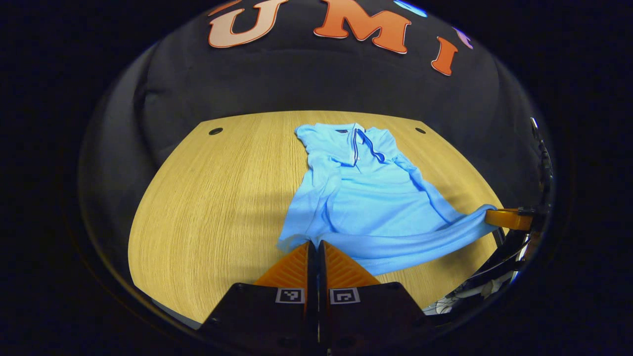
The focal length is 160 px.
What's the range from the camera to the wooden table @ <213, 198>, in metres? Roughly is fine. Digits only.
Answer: 0.26
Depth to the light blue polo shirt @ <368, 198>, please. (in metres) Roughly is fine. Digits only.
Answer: 0.28
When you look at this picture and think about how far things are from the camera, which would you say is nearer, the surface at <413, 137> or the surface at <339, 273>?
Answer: surface at <339, 273>
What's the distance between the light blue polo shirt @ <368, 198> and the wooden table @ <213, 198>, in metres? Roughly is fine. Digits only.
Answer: 0.30
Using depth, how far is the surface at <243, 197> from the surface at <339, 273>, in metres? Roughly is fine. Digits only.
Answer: 0.24
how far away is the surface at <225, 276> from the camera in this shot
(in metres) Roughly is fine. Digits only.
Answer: 0.16
